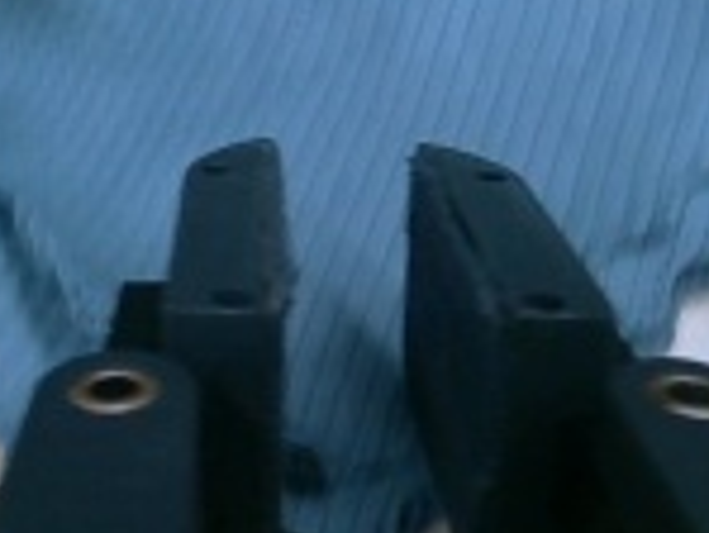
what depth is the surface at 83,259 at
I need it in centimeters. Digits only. 11.0
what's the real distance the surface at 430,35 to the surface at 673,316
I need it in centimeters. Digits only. 4.4
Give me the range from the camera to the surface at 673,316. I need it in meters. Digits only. 0.123
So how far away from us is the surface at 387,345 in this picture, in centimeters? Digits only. 10.4
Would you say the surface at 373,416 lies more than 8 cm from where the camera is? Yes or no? yes
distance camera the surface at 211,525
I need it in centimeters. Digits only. 7.5
